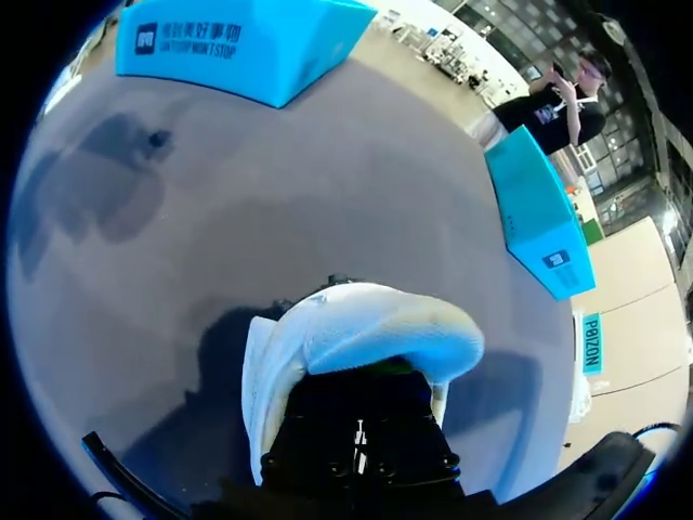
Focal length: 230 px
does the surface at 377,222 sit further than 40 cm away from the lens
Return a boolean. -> false
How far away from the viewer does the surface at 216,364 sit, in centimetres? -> The depth is 11 cm.
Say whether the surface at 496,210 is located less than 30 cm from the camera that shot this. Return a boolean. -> false
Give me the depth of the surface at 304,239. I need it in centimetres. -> I'd say 17 cm.
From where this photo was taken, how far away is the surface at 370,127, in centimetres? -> About 26 cm.
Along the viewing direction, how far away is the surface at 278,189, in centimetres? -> Its depth is about 17 cm.
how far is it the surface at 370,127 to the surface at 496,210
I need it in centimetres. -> They're about 28 cm apart.
